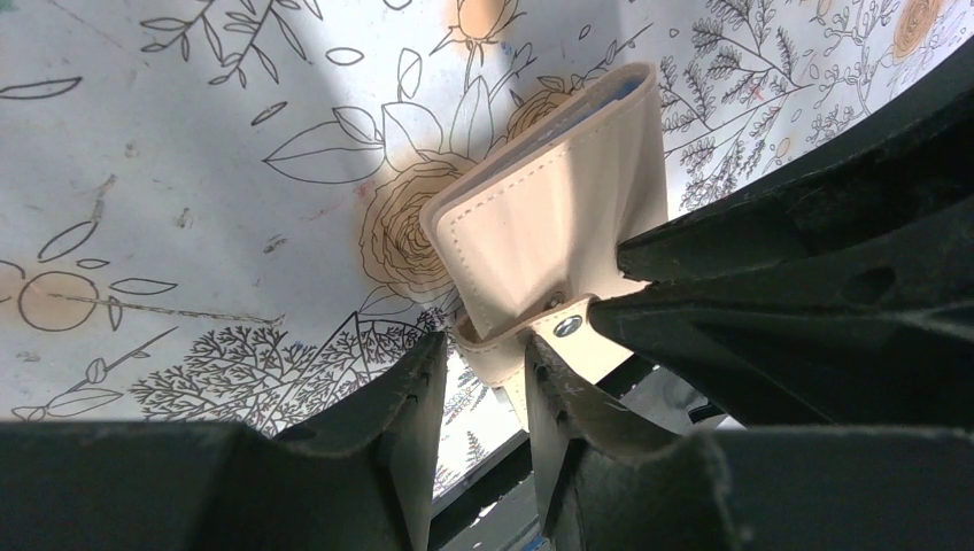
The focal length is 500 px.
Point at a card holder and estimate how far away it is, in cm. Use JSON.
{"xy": [525, 224], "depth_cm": 12.8}
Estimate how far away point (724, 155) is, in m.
0.191
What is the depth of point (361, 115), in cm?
10.6
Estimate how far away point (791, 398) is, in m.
0.122
